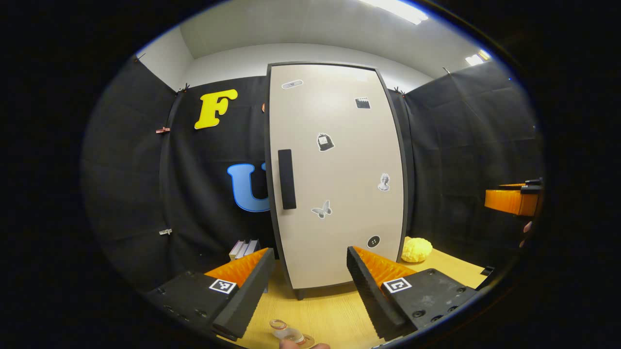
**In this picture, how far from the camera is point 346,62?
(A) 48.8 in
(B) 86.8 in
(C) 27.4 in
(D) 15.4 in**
(D)

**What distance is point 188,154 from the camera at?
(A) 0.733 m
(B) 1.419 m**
(A)

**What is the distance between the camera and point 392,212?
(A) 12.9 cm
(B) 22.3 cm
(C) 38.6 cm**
(C)

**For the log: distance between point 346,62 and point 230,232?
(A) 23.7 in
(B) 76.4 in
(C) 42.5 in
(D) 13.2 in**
(C)

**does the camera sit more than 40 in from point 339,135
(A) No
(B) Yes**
(A)

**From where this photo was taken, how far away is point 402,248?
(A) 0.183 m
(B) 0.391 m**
(B)

